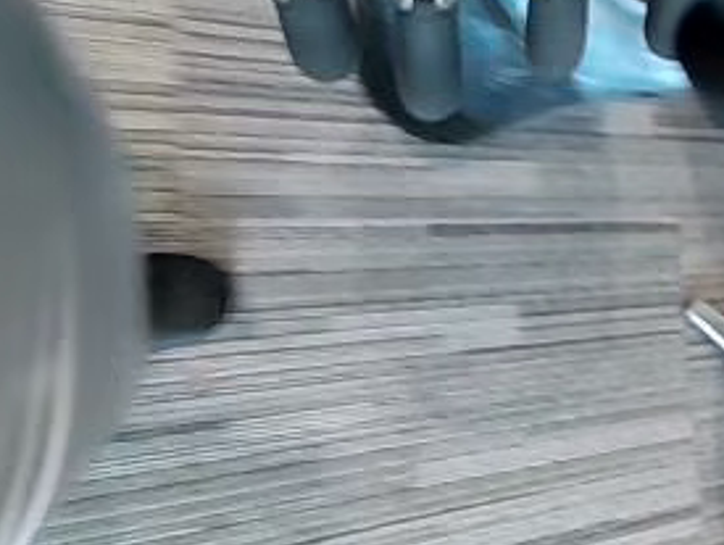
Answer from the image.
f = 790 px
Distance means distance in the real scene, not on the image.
<question>What is the direct line distance between the spot at (390, 322) and the spot at (164, 98)?</question>
<answer>23.2 cm.</answer>
<question>Less than 35 cm between the lens and the spot at (383, 201)? (yes/no)</question>
<answer>No.</answer>
<question>Let me know the depth of the spot at (569, 269).</question>
<answer>69.6 cm.</answer>
<question>is the spot at (506, 175) further away than 86 cm from cam
(yes/no)</question>
<answer>No.</answer>
<question>How far does the spot at (164, 98) lie from the point of view of this shot?</question>
<answer>58.9 cm.</answer>
<question>Let me check the distance from the spot at (506, 175) to the spot at (688, 238).</question>
<answer>21.5 cm.</answer>
<question>Distance of the spot at (419, 17) from the lens?</question>
<answer>16.3 cm.</answer>
